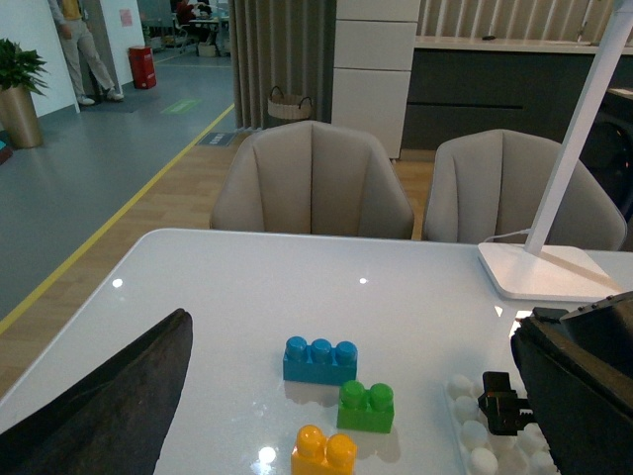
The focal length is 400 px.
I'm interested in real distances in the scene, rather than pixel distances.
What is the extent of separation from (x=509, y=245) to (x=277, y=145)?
1.855ft

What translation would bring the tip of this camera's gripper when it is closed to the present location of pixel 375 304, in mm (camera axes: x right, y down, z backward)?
(93, 84, -574)

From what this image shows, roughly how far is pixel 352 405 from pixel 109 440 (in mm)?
407

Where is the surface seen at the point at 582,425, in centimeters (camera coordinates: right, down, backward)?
(5.3, 3.6, -7.7)

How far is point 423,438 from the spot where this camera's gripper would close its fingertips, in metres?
0.427

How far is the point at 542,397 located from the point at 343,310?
1.894ft

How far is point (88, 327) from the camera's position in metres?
0.613

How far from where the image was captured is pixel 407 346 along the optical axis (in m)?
0.586

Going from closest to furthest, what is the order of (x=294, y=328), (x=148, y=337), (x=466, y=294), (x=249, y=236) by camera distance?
(x=148, y=337) < (x=294, y=328) < (x=466, y=294) < (x=249, y=236)

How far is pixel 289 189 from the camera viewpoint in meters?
0.967

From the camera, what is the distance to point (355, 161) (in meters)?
0.945

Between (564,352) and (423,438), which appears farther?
(423,438)

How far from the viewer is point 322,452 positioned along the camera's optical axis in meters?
0.390

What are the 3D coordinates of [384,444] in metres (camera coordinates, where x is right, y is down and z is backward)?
(0.079, 0.232, -0.450)

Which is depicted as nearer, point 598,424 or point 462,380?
point 598,424

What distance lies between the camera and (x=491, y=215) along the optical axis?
98.2cm

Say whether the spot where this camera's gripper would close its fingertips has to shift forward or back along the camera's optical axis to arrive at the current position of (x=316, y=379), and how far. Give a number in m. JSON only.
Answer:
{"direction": "forward", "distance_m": 0.411}

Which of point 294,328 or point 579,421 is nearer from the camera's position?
point 579,421

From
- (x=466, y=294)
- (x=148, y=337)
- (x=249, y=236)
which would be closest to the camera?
(x=148, y=337)

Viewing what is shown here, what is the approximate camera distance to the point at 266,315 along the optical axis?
64.6 cm

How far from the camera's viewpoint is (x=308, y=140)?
37.71 inches

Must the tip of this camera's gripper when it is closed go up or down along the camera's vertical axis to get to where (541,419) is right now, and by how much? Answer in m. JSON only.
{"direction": "down", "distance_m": 0.019}

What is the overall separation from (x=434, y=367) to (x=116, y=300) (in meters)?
0.529

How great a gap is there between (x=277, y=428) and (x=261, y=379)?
0.078 metres

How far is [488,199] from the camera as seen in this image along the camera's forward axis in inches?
38.29

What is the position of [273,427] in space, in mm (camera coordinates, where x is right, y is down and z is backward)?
(-50, 220, -468)

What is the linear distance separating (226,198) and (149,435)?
2.889 ft
